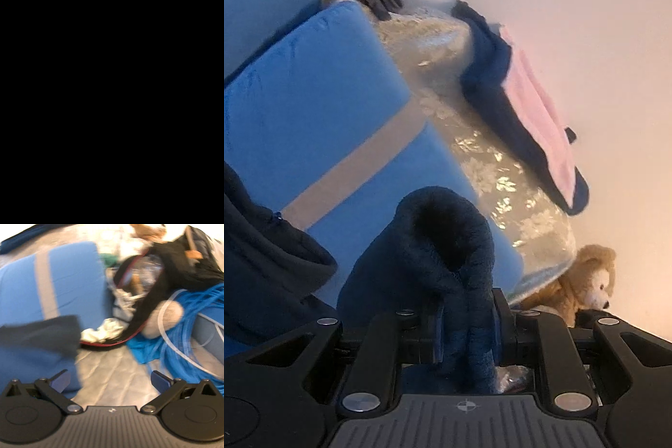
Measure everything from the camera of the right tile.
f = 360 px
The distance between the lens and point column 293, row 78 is 0.392 m.
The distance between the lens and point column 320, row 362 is 0.076 m.
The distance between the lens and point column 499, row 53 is 0.558 m.
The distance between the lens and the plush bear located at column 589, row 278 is 0.983 m.
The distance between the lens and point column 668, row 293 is 1.230 m.
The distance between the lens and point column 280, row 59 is 0.379 m.
